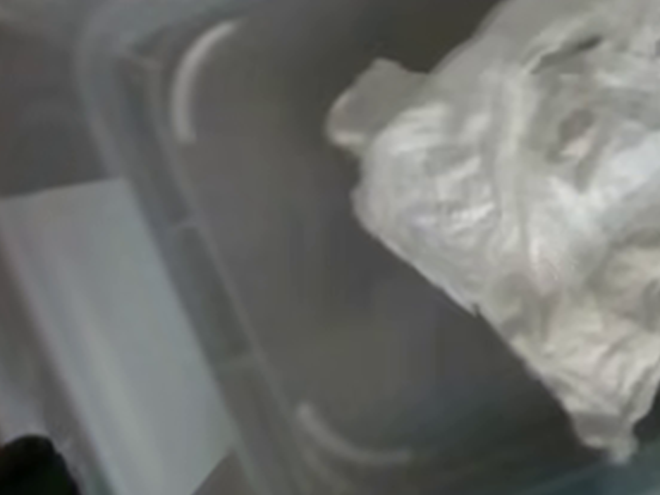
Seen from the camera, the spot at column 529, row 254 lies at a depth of 0.21 metres.
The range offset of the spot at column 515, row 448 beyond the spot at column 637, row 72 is 0.04 metres.
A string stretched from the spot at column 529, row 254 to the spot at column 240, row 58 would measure 0.11 metres.
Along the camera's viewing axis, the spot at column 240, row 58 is 0.24 metres out.
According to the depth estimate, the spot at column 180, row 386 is 0.25 metres from the camera.
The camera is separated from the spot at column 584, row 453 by 0.24 metres.
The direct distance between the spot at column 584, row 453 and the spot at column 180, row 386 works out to 0.13 metres.
